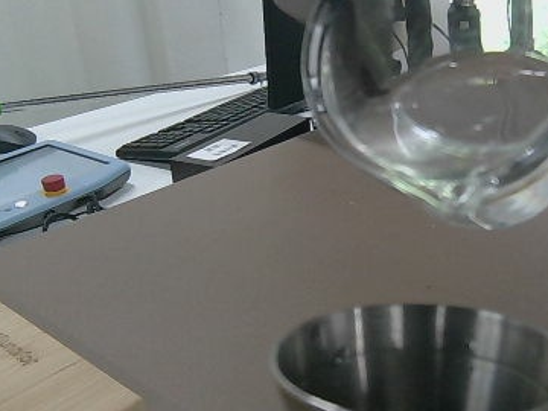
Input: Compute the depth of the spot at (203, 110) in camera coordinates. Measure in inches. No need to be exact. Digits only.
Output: 55
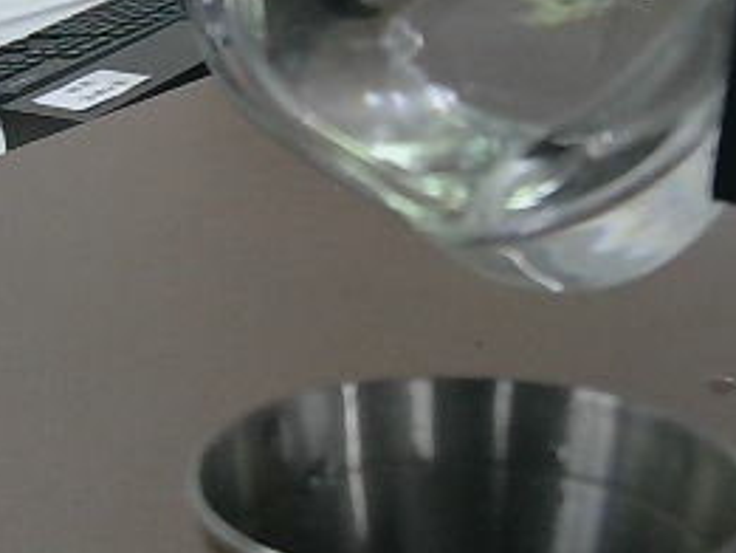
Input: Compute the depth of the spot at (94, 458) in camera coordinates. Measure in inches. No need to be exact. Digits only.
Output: 19
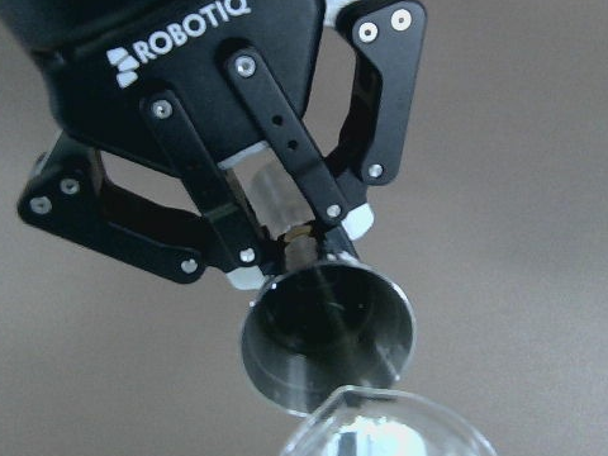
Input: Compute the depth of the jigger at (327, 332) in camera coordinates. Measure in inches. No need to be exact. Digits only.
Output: 7
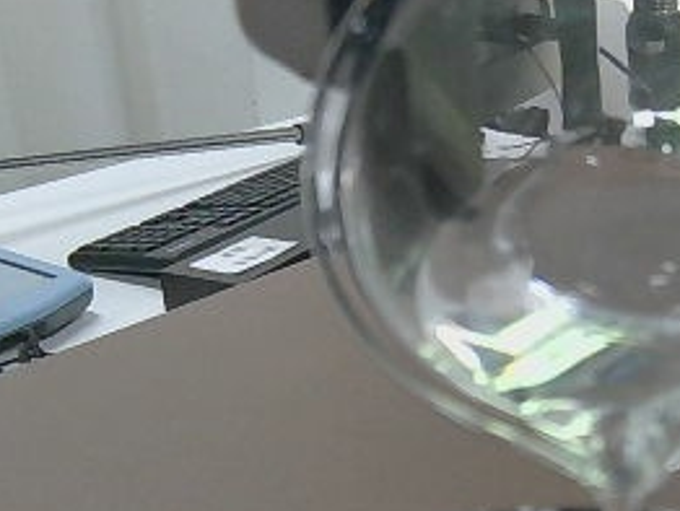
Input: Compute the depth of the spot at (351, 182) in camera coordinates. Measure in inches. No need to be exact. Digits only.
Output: 4
